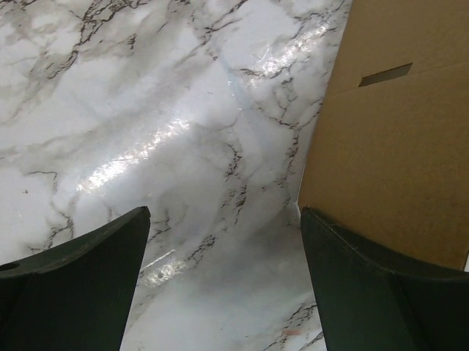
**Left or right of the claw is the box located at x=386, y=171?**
Easy: right.

